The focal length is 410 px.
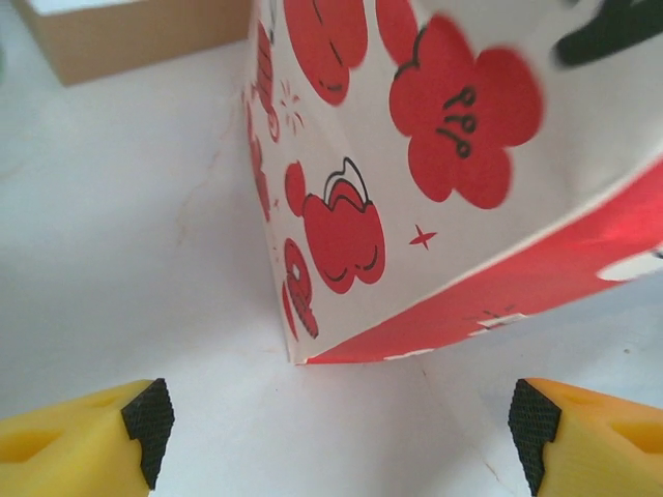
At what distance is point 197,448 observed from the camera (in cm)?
22.6

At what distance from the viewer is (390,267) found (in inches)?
4.91

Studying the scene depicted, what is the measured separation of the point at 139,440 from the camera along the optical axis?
0.264 feet

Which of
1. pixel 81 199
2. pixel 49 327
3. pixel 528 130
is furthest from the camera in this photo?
pixel 81 199

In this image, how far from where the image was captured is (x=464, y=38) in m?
0.075

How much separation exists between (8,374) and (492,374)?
0.300m

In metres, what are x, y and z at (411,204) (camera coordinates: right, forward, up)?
(0.021, 0.106, 0.011)

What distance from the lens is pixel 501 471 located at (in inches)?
10.66

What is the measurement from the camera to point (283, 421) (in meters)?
0.244

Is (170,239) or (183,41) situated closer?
(170,239)

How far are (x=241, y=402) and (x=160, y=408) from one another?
0.532ft

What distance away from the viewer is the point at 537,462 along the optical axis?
0.269ft

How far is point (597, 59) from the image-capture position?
0.187 ft

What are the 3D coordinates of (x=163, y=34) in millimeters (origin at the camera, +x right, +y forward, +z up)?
(-122, 291, 154)

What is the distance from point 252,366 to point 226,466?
56 mm

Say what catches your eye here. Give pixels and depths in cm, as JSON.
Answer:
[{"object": "brown box", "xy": [125, 35], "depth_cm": 27.4}]

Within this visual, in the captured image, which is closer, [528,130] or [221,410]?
[528,130]

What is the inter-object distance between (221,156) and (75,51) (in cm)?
11.2
